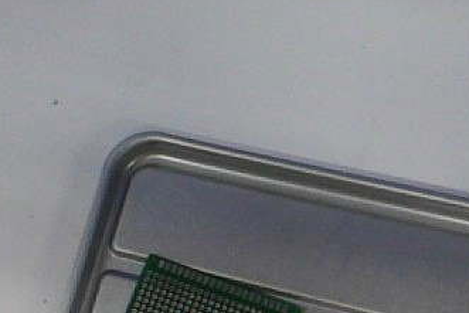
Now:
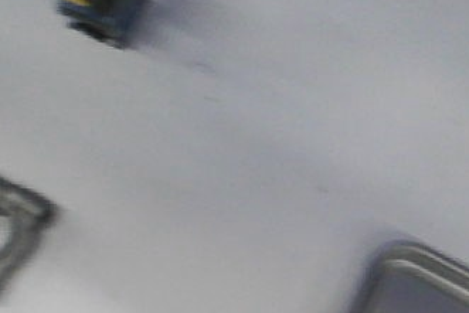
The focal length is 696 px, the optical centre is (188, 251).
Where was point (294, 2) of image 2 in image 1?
out of view
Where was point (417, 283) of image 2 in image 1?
[163, 174]
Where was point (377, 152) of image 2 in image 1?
[103, 47]
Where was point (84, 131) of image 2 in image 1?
out of view
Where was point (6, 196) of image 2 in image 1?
out of view
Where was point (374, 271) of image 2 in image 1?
[115, 172]
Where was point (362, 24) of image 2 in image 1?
out of view
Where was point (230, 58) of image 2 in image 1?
out of view
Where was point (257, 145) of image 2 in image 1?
out of view
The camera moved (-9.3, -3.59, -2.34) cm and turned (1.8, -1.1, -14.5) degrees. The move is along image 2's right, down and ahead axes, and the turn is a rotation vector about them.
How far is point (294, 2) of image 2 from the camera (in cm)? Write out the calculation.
Match in image 1: out of view, so can't triangulate
Depth by eye ≈ 33.9 cm
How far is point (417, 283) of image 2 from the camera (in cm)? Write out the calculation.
Match in image 1: (163, 174)
Lens distortion: small
Corrected for the turn = (163, 174) rotated by (-1.8, 1.1, 14.5) degrees = (194, 194)
Parallax in x = 194 − 417 = -223 px
Pixels from centre = 194 − 188 = 6 px
Depth = (focal length × move right − pixels from centre × move ahead) / parallax = (696 × (-9.3) − 6 × (-2.34)) / (-223) = (-6472.8 − (-14.04)) / (-223) = -6458.76 / (-223) = 29.0 cm
